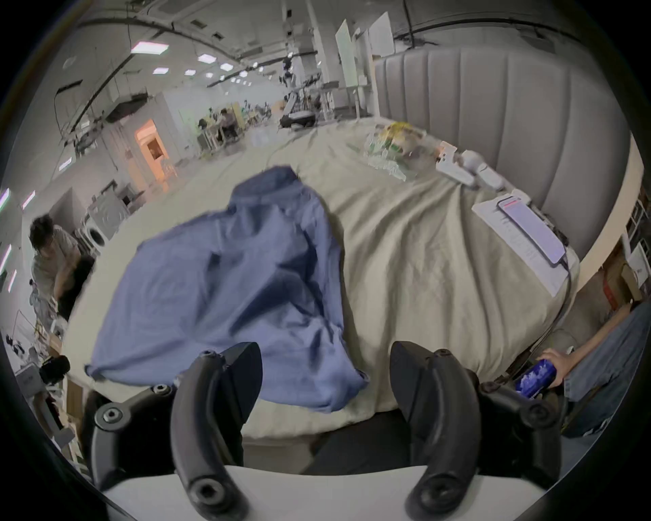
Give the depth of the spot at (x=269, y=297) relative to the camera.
Close to 22.3 cm.
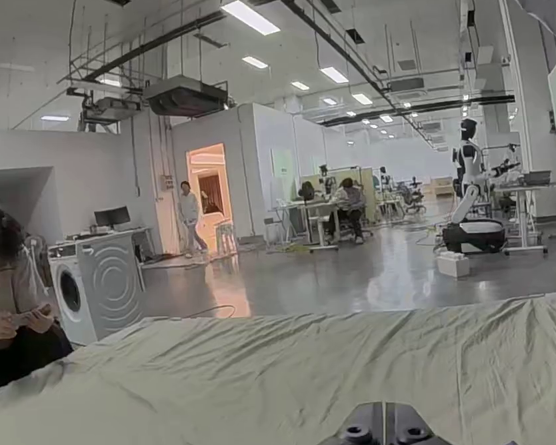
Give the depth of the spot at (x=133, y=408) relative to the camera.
Close to 80.6 cm.
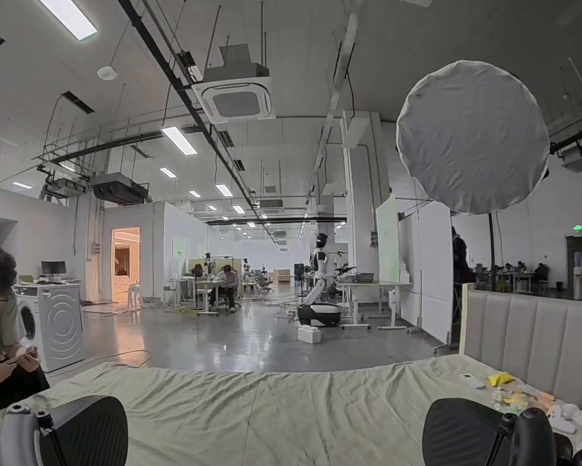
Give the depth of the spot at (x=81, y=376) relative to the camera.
Close to 82.9 cm.
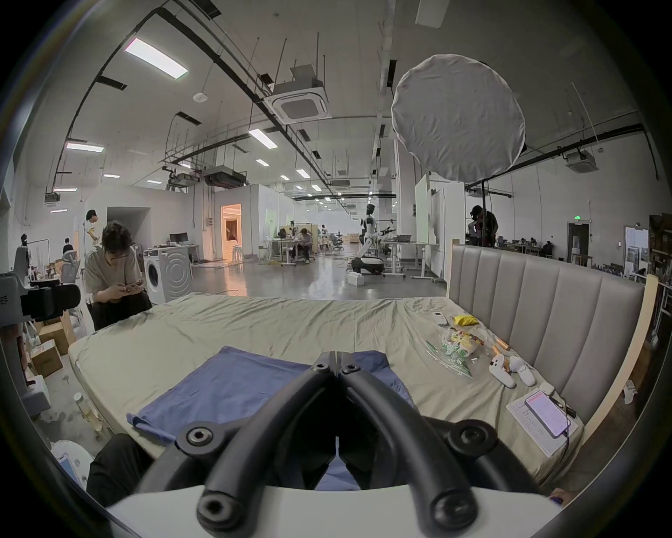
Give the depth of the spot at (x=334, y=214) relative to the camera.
Close to 763.0 cm.
